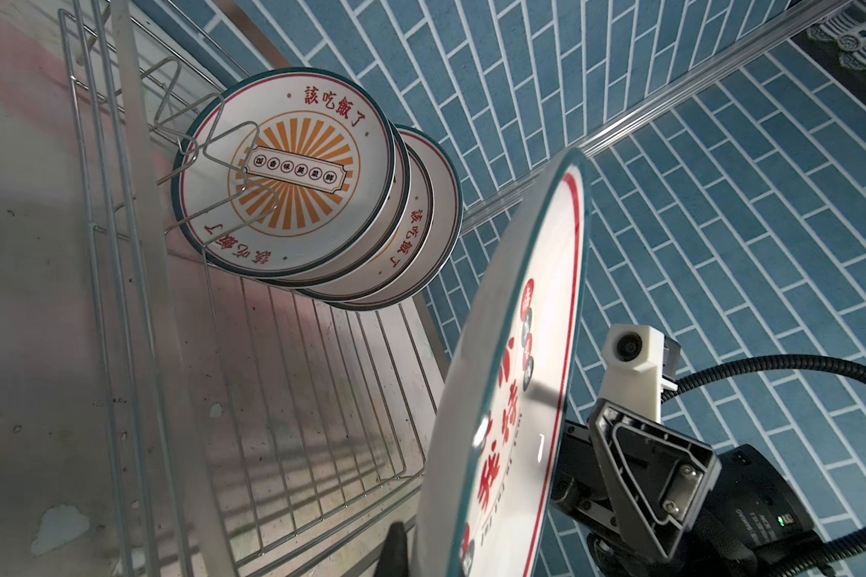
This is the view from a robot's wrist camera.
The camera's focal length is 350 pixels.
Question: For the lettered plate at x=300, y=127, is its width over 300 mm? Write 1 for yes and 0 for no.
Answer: 0

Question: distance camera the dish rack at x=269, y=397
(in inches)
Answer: 12.2 in

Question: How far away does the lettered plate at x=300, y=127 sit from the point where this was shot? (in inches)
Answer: 12.2 in

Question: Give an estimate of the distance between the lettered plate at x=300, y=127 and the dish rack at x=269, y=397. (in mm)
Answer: 222 mm

